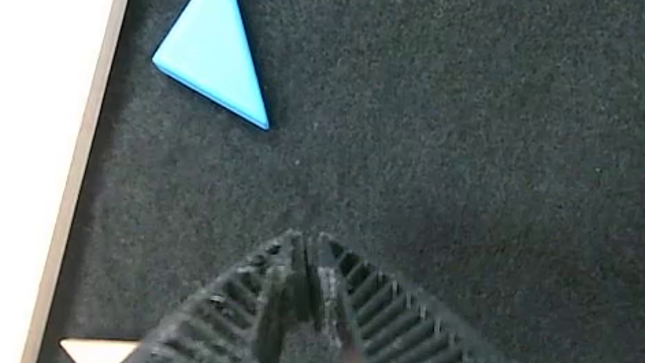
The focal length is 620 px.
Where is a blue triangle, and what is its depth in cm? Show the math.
Pixel: (215, 48)
Opposite edges: (155, 66), (249, 41)
Span in the image = √((249 − 155)² + (66 − 41)²) = 97 px
Real span ≈ 2.5 cm
Distance from the camera = focal length × real span / span in the image = 620 × 2.5 / 97 = 16.0 cm
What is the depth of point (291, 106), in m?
0.167
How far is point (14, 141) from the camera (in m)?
0.156
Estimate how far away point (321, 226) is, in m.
0.162
